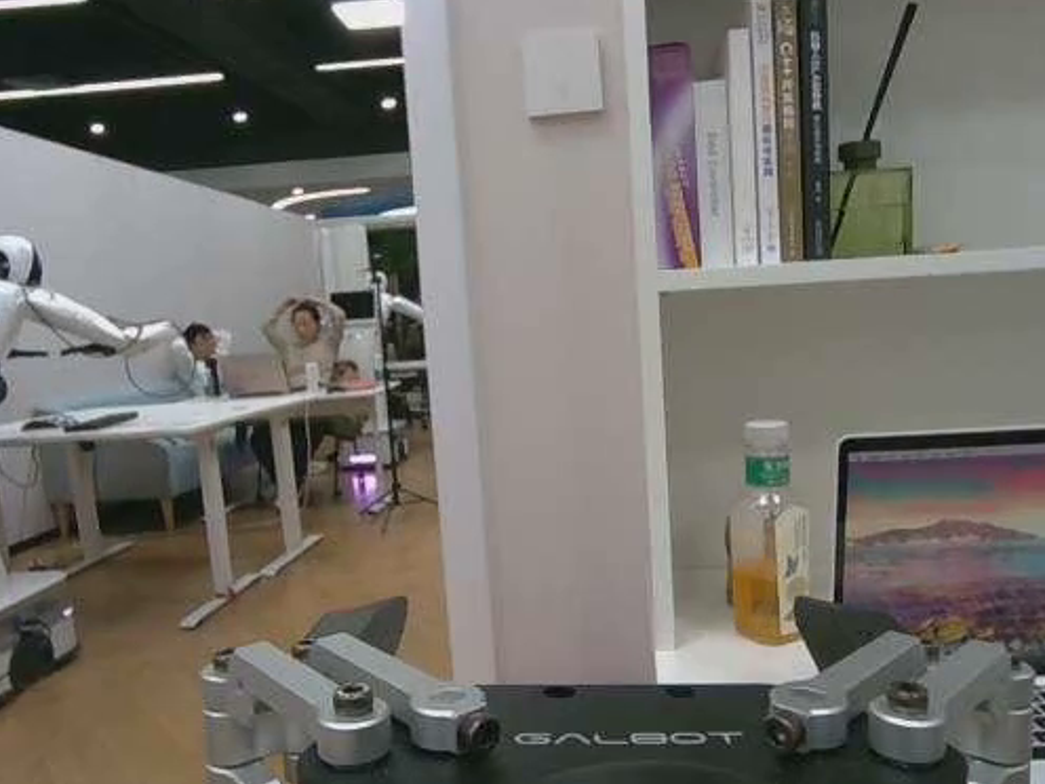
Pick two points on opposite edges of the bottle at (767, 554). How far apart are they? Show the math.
Physical size ≈ 20.4 cm
Endpoints: (767, 422), (767, 643)
Apparent size = 643 - 422 = 221 px
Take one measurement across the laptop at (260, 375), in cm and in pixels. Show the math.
Physical size ≈ 33.7 cm
Endpoints: (220, 375), (285, 375)
Apparent size = 285 - 220 = 65 px
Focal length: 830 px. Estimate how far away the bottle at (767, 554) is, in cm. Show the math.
Depth = focal length · physical size / apparent size = 830 · 20.4 / 221 = 76.6 cm
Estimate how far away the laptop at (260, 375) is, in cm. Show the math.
Depth = focal length · physical size / apparent size = 830 · 33.7 / 65 = 430.3 cm
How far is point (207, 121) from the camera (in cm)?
617.1
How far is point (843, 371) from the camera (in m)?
0.95
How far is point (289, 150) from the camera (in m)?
6.19
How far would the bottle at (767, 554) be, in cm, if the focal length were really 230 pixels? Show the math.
Depth = focal length · physical size / apparent size = 230 · 20.4 / 221 = 21.2 cm
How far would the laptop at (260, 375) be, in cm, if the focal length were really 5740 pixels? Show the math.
Depth = focal length · physical size / apparent size = 5740 · 33.7 / 65 = 2976.0 cm
